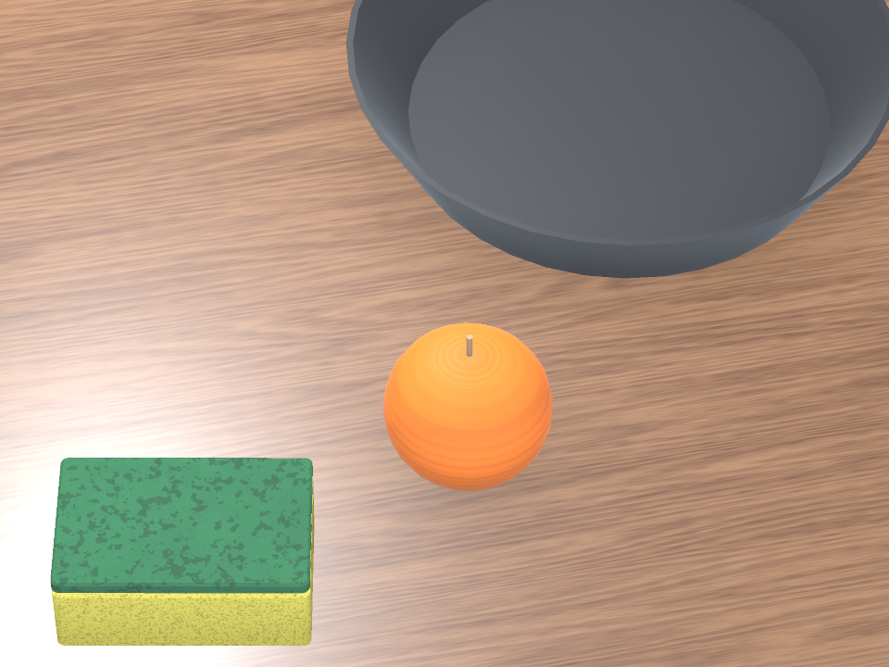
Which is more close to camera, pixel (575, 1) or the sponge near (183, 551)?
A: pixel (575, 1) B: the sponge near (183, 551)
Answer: B: the sponge near (183, 551)
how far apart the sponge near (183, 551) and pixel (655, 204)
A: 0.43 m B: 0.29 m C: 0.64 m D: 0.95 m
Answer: B: 0.29 m
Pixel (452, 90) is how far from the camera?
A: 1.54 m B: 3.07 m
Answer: A: 1.54 m
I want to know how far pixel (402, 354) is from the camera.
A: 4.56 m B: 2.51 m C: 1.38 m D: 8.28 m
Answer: C: 1.38 m
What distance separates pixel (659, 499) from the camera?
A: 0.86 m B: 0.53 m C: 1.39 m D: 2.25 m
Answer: C: 1.39 m
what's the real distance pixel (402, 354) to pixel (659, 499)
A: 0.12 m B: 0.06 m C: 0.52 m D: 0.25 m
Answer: A: 0.12 m
